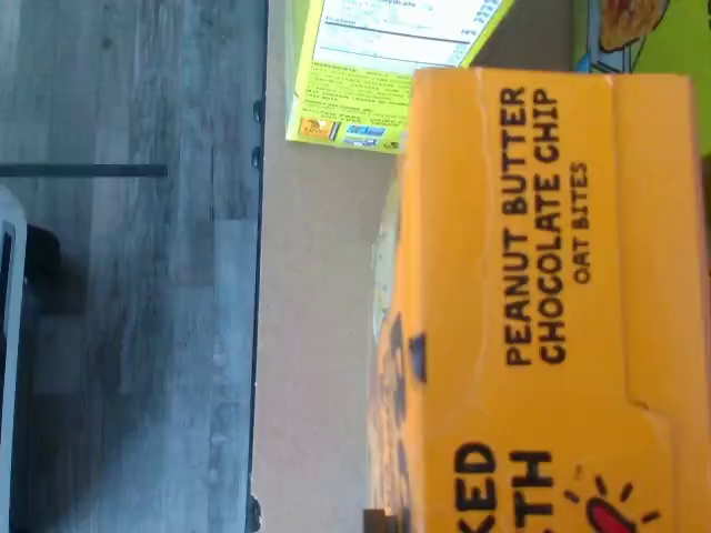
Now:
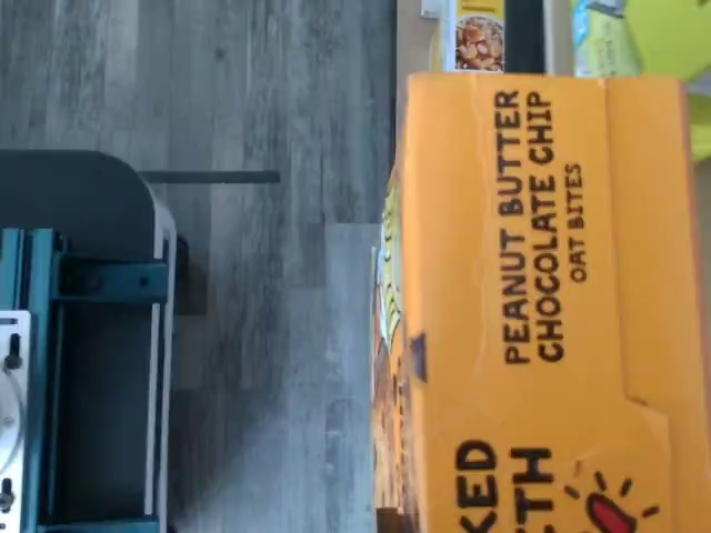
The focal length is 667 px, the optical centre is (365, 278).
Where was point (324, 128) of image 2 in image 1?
[216, 121]
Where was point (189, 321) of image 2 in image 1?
[66, 322]
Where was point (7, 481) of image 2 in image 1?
out of view
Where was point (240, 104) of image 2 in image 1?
[127, 95]
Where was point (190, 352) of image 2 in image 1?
[66, 355]
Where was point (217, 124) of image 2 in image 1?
[101, 116]
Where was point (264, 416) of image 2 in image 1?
[145, 422]
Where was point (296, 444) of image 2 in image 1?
[178, 451]
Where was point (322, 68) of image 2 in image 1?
[215, 59]
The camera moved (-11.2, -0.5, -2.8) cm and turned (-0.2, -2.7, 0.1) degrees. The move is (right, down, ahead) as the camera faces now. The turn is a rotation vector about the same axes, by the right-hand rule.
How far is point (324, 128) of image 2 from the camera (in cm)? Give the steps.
Match in image 1: (216, 121)
Lens distortion: small
Corrected for the turn = (216, 121) rotated by (0.2, 2.7, -0.1) degrees = (248, 120)
Disparity in x = 248 - 324 = -76 px
Pixels from centre = 248 - 365 = -117 px
Depth = (focal length * move right - pixels from centre * move ahead) / disparity = (667 * (-11.2) - (-117) * (-2.8)) / (-76) = (-7470.4 - 327.6) / (-76) = -7798 / (-76) = 102.6 cm
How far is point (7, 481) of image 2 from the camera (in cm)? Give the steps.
Match in image 1: out of view, so can't triangulate
Depth ~ 55.7 cm
